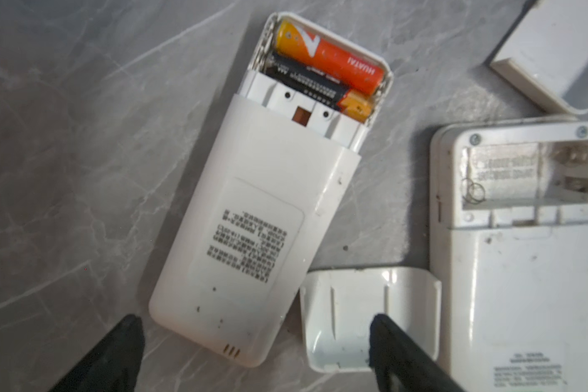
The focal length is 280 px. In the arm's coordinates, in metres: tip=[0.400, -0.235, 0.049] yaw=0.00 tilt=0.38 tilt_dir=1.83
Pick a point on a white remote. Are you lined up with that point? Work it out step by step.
White remote: pixel (256, 229)
Going straight down, the gripper lands at: (258, 304)
Offset right in the image ≈ -0.001 m
Offset up in the image ≈ 0.028 m
Image right, in the arm's axes = (cos(yaw), sin(yaw)) = (cos(0.00), sin(0.00)) = (1.000, 0.000)
Image up, in the arm's axes = (-sin(yaw), cos(yaw)) = (0.000, 1.000)
Move = offset right × image right + offset up × image up = -0.001 × (1.000, 0.000) + 0.028 × (0.000, 1.000) = (-0.001, 0.028) m
Target = tip + move = (0.400, -0.235) + (-0.001, 0.028) = (0.399, -0.207) m
Length of the move = √((-0.001)² + 0.028²) = 0.028 m
Lined up (within 0.02 m)? 0.028 ≥ 0.02, so no
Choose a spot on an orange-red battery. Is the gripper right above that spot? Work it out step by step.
Orange-red battery: pixel (332, 56)
Going straight down, the gripper lands at: (258, 304)
Offset right in the image ≈ 0.027 m
Offset up in the image ≈ 0.089 m
Image right, in the arm's axes = (cos(yaw), sin(yaw)) = (cos(0.00), sin(0.00)) = (1.000, 0.000)
Image up, in the arm's axes = (-sin(yaw), cos(yaw)) = (0.000, 1.000)
Move = offset right × image right + offset up × image up = 0.027 × (1.000, 0.000) + 0.089 × (0.000, 1.000) = (0.027, 0.089) m
Target = tip + move = (0.400, -0.235) + (0.027, 0.089) = (0.427, -0.146) m
Length of the move = √(0.027² + 0.089²) = 0.093 m
Lined up (within 0.02 m)? 0.093 ≥ 0.02, so no
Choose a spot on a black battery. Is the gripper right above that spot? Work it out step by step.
Black battery: pixel (311, 86)
Going straight down, the gripper lands at: (258, 304)
Offset right in the image ≈ 0.020 m
Offset up in the image ≈ 0.079 m
Image right, in the arm's axes = (cos(yaw), sin(yaw)) = (cos(0.00), sin(0.00)) = (1.000, 0.000)
Image up, in the arm's axes = (-sin(yaw), cos(yaw)) = (0.000, 1.000)
Move = offset right × image right + offset up × image up = 0.020 × (1.000, 0.000) + 0.079 × (0.000, 1.000) = (0.020, 0.079) m
Target = tip + move = (0.400, -0.235) + (0.020, 0.079) = (0.420, -0.156) m
Length of the move = √(0.020² + 0.079²) = 0.081 m
Lined up (within 0.02 m)? 0.081 ≥ 0.02, so no
